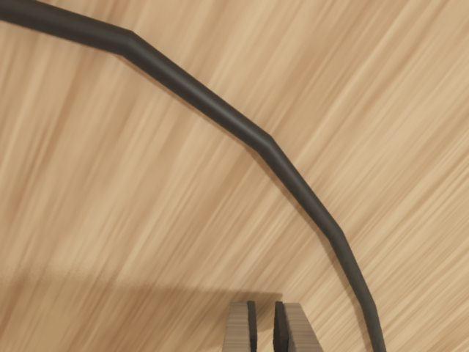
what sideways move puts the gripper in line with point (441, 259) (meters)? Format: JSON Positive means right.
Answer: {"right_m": 0.059}
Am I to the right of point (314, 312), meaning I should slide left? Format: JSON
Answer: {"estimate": false}
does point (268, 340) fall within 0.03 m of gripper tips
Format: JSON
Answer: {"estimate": true}
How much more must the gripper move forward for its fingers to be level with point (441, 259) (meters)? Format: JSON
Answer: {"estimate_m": 0.014}
